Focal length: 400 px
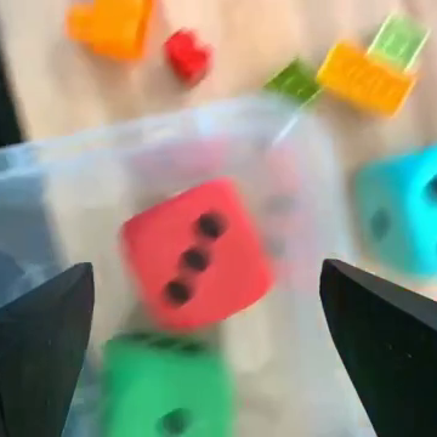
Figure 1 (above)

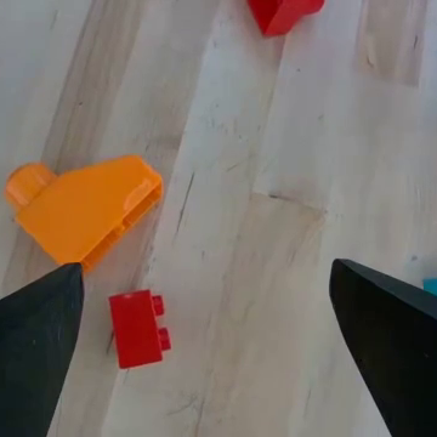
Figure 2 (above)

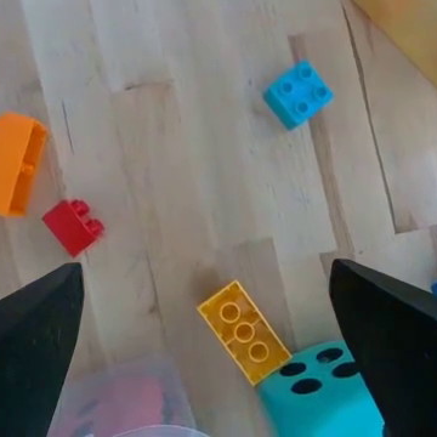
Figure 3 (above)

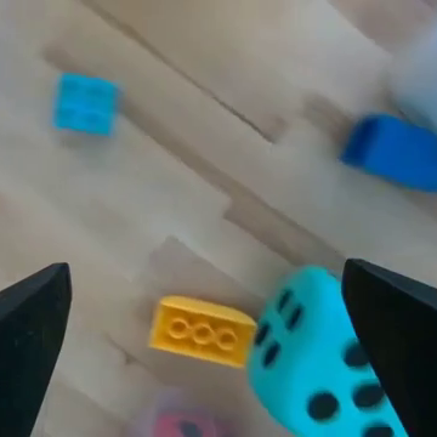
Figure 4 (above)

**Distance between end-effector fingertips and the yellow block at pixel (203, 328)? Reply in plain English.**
The fingertips are 0.161 meters from the yellow block at pixel (203, 328).

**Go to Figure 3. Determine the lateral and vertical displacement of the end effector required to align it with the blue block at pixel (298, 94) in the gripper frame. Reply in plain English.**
Jog 0.069 meters right and 0.040 meters up.

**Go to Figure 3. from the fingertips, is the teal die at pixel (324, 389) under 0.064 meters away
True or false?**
False.

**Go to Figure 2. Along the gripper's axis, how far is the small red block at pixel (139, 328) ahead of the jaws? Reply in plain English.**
Estimated 0.052 meters.

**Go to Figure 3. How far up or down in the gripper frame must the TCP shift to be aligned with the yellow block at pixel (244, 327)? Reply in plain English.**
Roughly 0.104 meters down.

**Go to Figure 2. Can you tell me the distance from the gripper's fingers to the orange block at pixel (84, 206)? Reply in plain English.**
About 0.098 meters from the orange block at pixel (84, 206).

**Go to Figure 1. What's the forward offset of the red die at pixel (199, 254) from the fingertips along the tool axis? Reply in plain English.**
Around 0.116 meters forward.

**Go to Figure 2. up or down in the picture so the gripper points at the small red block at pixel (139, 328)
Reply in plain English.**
Shift down.

